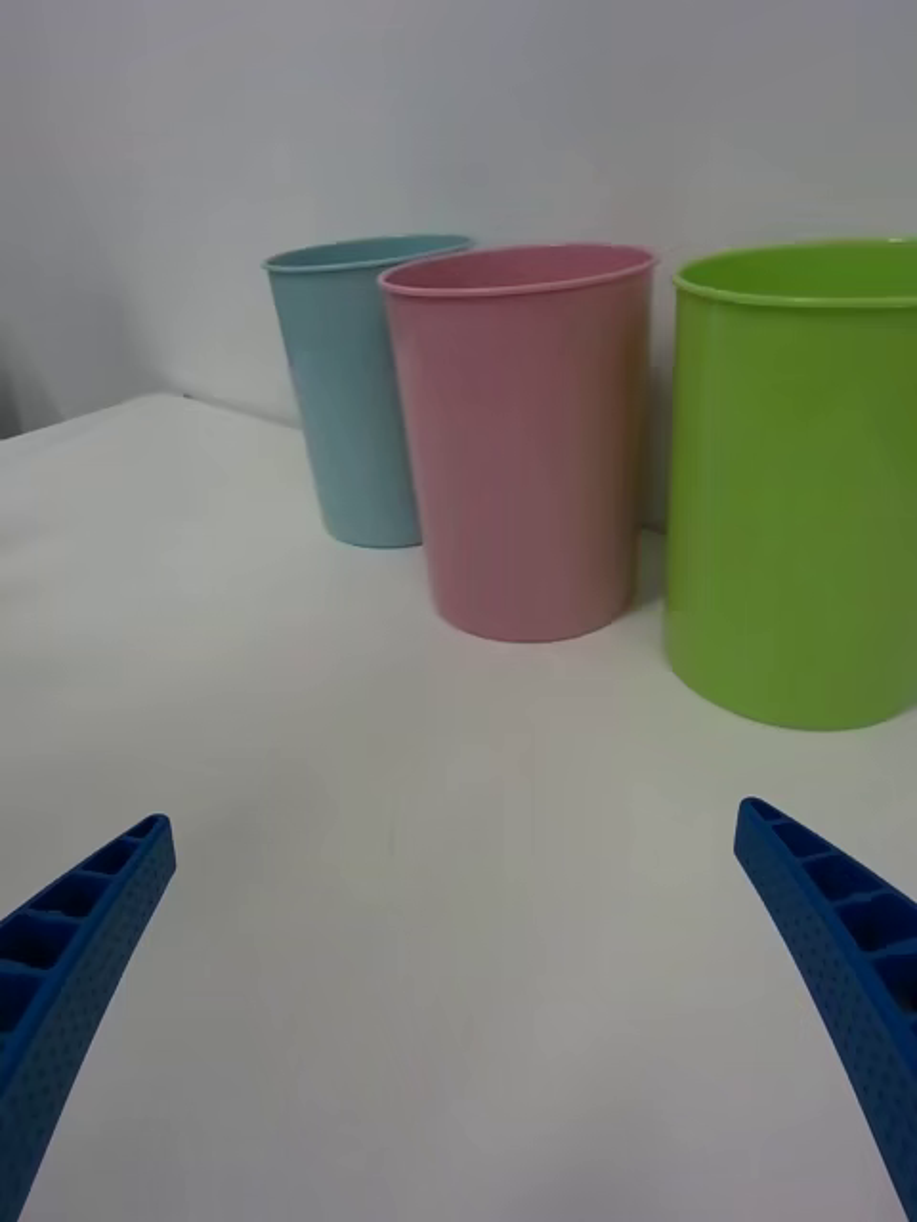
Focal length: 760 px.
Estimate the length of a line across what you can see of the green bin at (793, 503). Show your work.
True size ≈ 26.1 cm
Edge pixels: (790, 245), (790, 726)
Size in the image = 726 − 245 = 481 px
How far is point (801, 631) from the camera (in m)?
0.367
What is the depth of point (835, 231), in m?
0.426
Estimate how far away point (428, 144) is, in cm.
59.5
